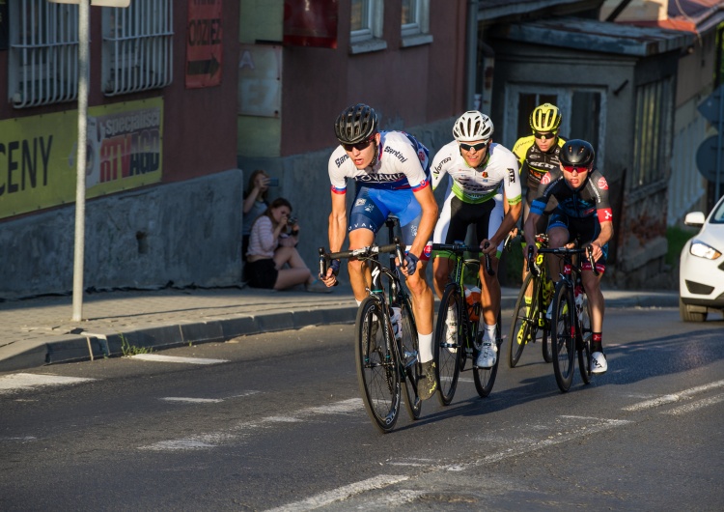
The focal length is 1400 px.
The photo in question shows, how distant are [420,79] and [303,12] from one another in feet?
16.9

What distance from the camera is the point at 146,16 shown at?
47.9 feet

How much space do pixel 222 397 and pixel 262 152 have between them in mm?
9251

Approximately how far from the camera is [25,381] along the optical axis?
9.46 metres

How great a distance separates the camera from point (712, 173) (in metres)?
23.0

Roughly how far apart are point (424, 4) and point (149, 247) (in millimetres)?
9055

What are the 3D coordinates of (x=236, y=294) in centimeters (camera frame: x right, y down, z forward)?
(-138, 42, 1534)

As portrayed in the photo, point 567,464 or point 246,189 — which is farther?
point 246,189

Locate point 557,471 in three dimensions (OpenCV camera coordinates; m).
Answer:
(0.99, 1.10, 7.12)

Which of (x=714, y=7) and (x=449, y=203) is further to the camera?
(x=714, y=7)

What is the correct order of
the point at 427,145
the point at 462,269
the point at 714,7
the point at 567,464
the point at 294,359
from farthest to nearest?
1. the point at 714,7
2. the point at 427,145
3. the point at 294,359
4. the point at 462,269
5. the point at 567,464

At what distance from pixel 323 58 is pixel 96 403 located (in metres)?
10.8

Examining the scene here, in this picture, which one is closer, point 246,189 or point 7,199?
point 7,199

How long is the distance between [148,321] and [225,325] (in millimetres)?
766

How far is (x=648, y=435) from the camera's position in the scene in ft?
27.0

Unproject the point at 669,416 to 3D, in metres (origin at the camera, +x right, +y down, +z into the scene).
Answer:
(1.95, 1.02, 8.88)

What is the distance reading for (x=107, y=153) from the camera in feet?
45.9

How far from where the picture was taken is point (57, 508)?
616 cm

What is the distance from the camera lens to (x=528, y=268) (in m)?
10.3

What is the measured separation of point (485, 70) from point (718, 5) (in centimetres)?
1203

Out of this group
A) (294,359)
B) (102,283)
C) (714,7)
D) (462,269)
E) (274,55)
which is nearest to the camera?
(462,269)

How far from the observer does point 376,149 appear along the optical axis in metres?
8.35

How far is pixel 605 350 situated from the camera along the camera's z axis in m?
12.4
